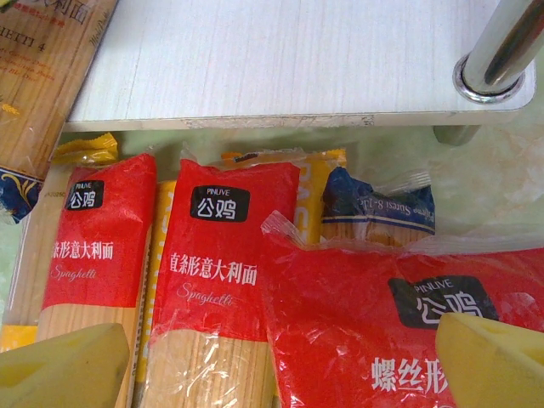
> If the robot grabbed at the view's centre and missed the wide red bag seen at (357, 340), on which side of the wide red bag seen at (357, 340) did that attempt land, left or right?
Left.
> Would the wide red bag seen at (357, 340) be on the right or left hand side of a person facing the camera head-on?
Left.
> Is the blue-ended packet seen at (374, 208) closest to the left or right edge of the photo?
Right.
